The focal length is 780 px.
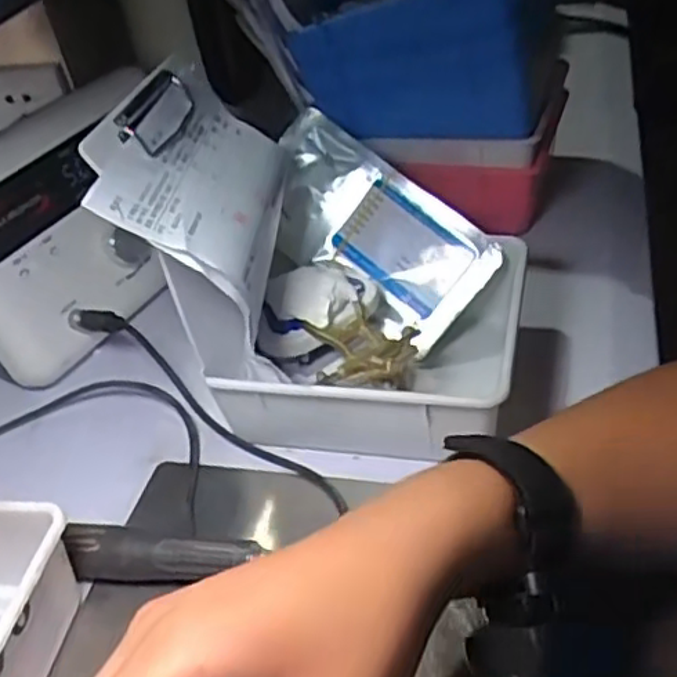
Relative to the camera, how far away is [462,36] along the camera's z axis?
56.7 centimetres

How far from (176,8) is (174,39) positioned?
0.038 m

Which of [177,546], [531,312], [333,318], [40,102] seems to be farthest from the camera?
[40,102]

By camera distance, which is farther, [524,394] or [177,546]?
[524,394]

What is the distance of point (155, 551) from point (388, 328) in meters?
0.207

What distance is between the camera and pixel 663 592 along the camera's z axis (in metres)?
0.366

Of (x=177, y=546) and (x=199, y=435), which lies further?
(x=199, y=435)

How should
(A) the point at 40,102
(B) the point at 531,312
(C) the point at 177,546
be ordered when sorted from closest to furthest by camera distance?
1. (C) the point at 177,546
2. (B) the point at 531,312
3. (A) the point at 40,102

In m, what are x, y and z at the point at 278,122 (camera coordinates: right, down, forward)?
(-0.052, -0.188, 0.681)

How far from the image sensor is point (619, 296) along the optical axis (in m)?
0.546

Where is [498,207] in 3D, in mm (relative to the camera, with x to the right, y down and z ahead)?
(122, -99, 594)

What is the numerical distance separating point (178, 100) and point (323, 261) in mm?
144

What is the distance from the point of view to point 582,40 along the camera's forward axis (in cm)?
86.1

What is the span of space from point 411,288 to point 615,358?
14.8 cm

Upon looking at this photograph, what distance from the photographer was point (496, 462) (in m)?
0.314

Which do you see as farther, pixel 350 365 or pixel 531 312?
pixel 531 312

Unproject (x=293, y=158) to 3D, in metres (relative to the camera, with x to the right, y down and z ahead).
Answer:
(-0.031, -0.123, 0.535)

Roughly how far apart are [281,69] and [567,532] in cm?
40.3

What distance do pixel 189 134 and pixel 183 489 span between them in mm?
203

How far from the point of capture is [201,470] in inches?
18.47

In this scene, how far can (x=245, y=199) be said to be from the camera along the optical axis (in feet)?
1.378

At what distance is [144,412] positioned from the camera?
0.507 m

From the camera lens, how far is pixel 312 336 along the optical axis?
46.1cm
